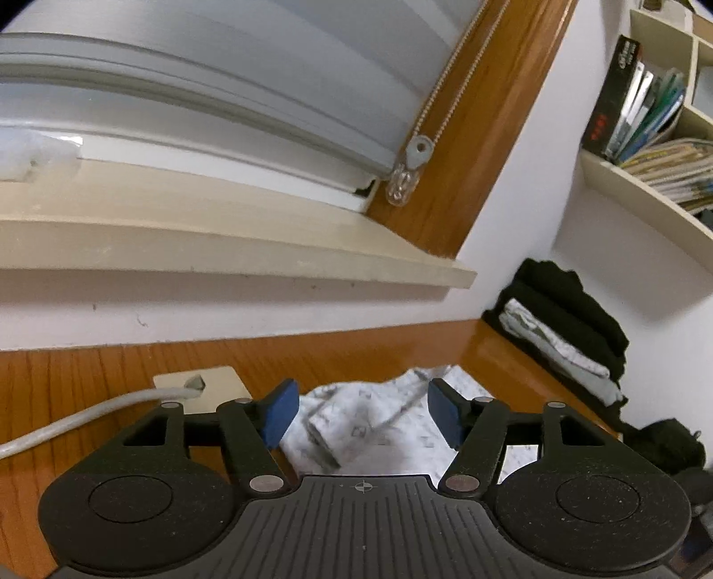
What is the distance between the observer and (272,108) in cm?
24.1

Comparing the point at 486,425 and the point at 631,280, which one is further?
the point at 631,280

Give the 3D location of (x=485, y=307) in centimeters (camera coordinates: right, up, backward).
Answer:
(26.0, -0.4, -68.2)

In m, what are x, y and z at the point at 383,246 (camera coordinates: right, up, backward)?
(0.018, 0.057, -0.315)

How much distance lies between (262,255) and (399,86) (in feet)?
0.841

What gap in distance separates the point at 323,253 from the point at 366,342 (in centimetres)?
16.8

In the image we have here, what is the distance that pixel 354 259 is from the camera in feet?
0.862

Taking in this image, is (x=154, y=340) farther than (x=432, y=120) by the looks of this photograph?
No

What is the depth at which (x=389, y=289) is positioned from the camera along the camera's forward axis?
39.7cm

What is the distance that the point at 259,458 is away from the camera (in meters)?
0.068

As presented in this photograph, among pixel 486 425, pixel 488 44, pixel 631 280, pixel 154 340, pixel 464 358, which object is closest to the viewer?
pixel 486 425

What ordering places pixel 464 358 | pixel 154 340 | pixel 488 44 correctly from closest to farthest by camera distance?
pixel 154 340 → pixel 488 44 → pixel 464 358

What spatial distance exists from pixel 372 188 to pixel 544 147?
33.9 centimetres

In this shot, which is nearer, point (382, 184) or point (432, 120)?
point (432, 120)

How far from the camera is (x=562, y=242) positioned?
2.669 ft

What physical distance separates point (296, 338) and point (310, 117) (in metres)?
0.213

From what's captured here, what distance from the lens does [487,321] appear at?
0.680 m

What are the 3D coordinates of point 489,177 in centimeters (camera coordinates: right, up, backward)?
(15.4, 15.9, -36.9)

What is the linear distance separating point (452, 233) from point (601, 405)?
1.565 ft

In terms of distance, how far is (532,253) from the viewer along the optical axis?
0.718m

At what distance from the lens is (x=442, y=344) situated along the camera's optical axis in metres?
0.476

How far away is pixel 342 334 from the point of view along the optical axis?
1.224ft

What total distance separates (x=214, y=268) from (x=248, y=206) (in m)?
0.079
